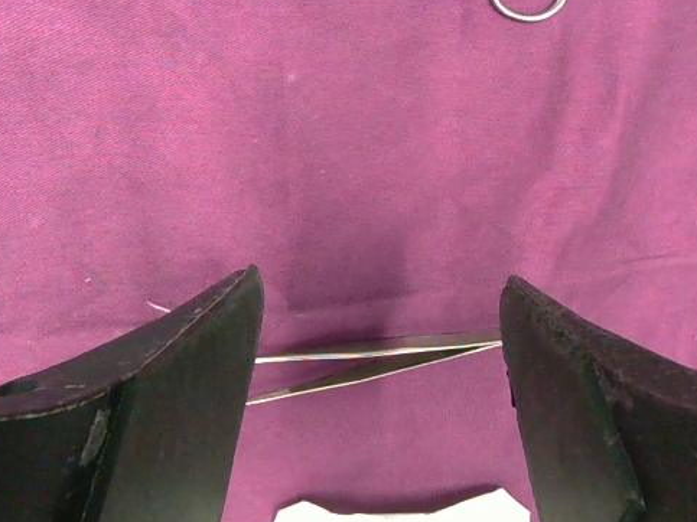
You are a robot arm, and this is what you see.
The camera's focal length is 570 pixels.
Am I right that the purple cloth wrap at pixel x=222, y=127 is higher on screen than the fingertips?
Yes
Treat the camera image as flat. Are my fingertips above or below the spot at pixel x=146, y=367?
Above
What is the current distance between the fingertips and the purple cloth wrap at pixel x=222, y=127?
Around 70 mm
